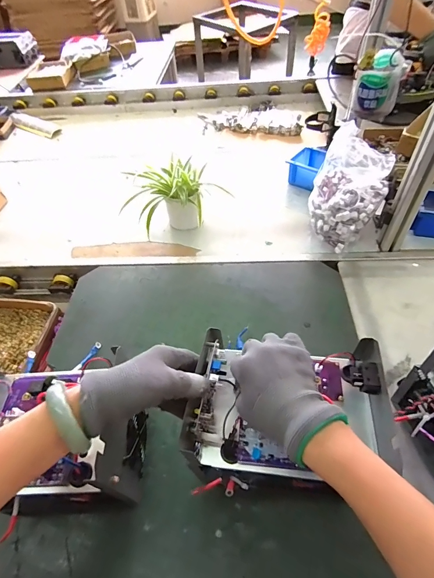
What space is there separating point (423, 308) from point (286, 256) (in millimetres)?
294

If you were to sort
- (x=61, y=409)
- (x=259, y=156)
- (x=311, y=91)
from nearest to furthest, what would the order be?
1. (x=61, y=409)
2. (x=259, y=156)
3. (x=311, y=91)

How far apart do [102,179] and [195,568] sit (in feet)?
3.54

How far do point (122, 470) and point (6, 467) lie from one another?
14.8cm

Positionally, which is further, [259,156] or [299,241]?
[259,156]

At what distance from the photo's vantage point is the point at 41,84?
1.58 metres

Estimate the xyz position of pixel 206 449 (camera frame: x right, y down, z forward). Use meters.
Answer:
(-0.013, 0.190, 0.388)

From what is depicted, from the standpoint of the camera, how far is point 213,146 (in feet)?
4.19

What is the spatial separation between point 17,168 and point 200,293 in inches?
34.31

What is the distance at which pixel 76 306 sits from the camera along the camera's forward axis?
706 mm

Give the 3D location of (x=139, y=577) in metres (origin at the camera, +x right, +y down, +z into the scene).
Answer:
(-0.100, 0.374, 0.424)

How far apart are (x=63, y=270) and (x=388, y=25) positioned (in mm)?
1381

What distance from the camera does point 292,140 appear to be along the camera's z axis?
50.40 inches

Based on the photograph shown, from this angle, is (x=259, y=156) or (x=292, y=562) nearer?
(x=292, y=562)

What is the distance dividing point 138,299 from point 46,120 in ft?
4.38

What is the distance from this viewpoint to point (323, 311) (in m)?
0.65

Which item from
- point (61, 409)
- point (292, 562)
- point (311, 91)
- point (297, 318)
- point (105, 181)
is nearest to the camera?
point (61, 409)

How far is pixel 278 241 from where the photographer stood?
79.8 cm

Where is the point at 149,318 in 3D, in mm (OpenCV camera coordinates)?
(-144, 63, 697)

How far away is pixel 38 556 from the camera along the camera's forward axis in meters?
0.44

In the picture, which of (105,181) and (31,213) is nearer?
(31,213)

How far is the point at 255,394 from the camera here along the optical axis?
1.071 ft

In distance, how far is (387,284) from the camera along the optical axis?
70.0 cm
